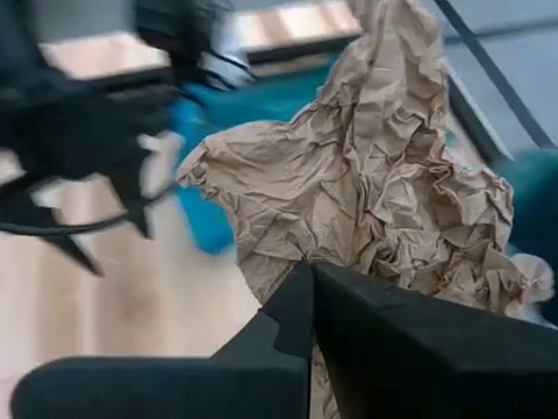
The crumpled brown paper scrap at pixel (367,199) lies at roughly 0.13 metres from the camera.
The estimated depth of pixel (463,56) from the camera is 1.79 metres.
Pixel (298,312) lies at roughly 0.07 metres from the camera.
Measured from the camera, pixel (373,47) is 0.13 metres away.
